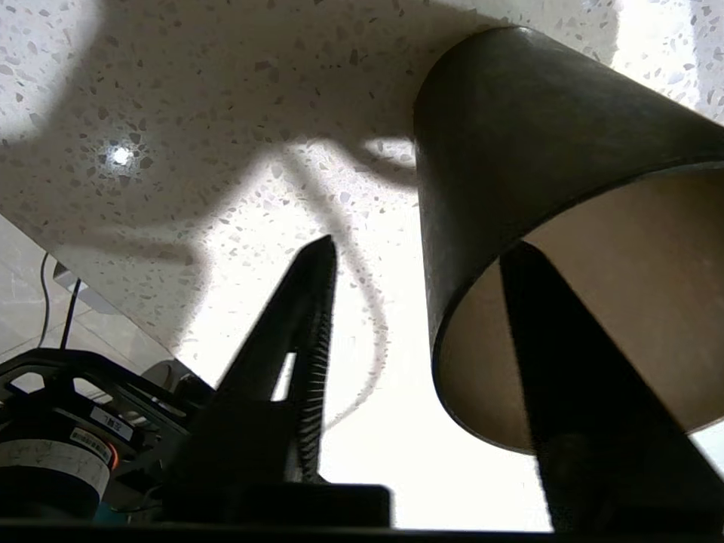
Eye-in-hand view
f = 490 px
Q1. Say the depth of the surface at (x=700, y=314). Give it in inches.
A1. 5.1

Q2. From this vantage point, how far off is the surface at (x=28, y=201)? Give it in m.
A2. 0.195

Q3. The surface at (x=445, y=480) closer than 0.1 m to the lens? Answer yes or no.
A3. No.

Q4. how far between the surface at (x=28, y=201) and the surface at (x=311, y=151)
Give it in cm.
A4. 11.3

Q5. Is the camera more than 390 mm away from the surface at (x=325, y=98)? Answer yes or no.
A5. No.

